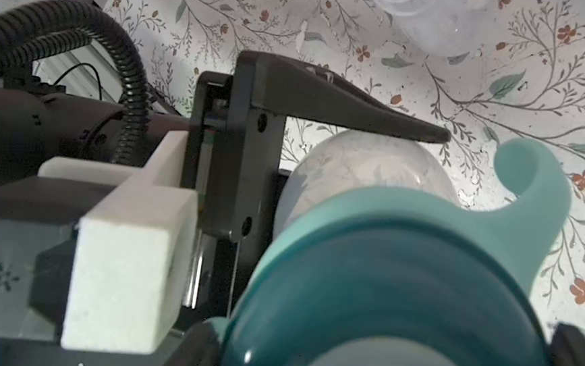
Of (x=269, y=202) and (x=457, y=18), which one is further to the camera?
(x=457, y=18)

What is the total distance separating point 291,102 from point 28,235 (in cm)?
9.4

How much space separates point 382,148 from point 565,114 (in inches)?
8.13

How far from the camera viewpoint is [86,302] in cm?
12.0

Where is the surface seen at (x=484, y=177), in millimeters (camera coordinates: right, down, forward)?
(154, -3, 344)

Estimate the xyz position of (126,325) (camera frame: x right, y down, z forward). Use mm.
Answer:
(-36, 29, 121)

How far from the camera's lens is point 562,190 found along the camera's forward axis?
0.12 m

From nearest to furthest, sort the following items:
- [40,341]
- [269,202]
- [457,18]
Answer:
[40,341]
[269,202]
[457,18]

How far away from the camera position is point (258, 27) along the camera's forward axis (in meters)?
0.48

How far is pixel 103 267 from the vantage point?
4.69 inches

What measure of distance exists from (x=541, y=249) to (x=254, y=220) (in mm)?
114

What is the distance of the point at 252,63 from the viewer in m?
0.18

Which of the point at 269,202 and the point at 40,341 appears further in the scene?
the point at 269,202

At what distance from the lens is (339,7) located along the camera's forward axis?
42.0 cm

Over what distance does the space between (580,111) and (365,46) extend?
0.635 feet

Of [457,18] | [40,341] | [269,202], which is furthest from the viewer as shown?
[457,18]

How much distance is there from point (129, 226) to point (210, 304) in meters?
0.09

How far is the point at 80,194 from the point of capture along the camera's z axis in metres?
0.13

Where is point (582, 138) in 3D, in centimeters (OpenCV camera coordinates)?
(21.3, -2.8, 29.8)

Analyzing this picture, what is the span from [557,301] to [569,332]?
274 millimetres

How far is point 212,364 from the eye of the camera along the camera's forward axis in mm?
98

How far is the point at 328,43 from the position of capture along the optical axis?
0.43m
